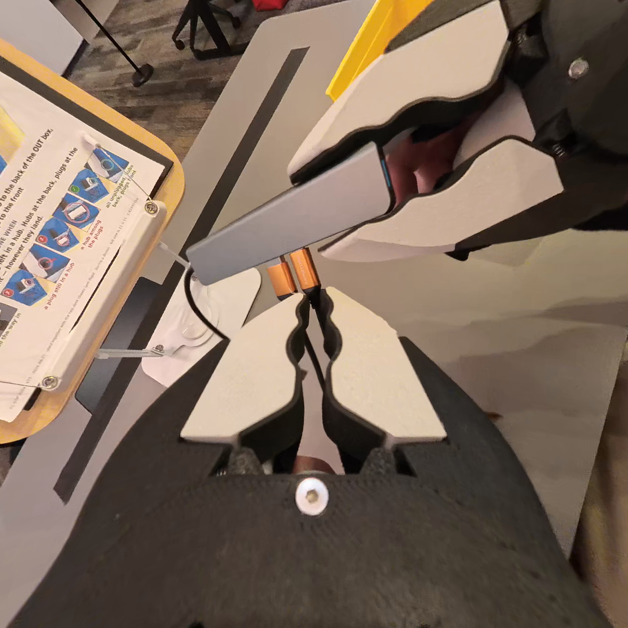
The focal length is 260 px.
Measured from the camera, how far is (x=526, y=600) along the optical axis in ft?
0.125

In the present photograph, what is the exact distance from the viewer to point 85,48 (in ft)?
10.627

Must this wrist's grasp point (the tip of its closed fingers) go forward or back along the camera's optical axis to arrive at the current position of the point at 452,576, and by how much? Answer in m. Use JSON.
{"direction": "back", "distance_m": 0.103}

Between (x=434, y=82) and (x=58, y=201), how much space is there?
331 millimetres

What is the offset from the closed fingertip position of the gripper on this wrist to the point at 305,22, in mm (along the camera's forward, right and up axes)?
(434, -19, 629)

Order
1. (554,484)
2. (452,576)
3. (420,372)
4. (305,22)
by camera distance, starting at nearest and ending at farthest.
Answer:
(452,576), (420,372), (554,484), (305,22)

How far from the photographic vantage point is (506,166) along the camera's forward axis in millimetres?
98

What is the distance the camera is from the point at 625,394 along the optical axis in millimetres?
252

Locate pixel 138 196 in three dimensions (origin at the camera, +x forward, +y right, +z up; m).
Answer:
(0.271, -0.181, 0.121)

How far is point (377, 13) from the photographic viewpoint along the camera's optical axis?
1.173 ft

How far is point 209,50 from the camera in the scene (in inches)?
81.15

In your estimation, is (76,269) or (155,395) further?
(155,395)

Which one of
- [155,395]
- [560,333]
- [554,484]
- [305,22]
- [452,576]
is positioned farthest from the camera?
[305,22]

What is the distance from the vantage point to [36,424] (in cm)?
25.4

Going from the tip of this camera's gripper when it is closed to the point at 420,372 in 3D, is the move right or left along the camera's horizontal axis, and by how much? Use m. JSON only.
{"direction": "right", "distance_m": 0.032}

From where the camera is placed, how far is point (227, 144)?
54.9 cm

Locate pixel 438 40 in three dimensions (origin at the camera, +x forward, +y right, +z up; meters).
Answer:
(0.096, 0.045, 0.100)

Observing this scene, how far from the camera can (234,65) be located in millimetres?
1951

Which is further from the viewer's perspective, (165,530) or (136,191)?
(136,191)

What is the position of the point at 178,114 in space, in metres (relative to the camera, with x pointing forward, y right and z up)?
(2.035, -1.047, 1.537)

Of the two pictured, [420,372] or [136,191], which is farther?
[136,191]

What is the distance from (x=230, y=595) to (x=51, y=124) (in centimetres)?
38.8

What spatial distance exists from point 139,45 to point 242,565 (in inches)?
167.05

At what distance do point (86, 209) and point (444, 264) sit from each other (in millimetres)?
394

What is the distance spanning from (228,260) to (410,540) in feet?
0.472

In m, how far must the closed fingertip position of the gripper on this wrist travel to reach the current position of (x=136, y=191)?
0.252

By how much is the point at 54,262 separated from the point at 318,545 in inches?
13.31
